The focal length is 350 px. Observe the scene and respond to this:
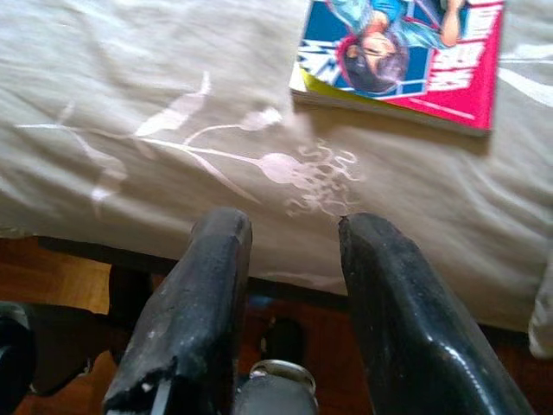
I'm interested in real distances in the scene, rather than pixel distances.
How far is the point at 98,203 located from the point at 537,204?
0.322 m

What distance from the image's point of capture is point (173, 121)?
0.838ft

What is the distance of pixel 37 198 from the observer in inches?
10.90

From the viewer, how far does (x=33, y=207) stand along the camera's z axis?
0.924 ft

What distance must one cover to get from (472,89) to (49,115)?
31.6cm

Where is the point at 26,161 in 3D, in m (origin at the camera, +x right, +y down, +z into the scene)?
(-0.192, -0.035, 0.267)

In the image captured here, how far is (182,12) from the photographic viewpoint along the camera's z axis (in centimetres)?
27.1

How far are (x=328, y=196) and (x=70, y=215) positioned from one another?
210 millimetres

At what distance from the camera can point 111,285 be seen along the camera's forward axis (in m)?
0.700

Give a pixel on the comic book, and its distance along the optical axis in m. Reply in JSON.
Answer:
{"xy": [397, 60], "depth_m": 0.253}

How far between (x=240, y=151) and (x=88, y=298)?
620 millimetres

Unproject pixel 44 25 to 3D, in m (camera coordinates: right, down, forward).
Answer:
(-0.182, -0.144, 0.273)

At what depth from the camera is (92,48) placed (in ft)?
0.880

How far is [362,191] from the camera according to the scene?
0.804 ft

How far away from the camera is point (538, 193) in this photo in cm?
23.3
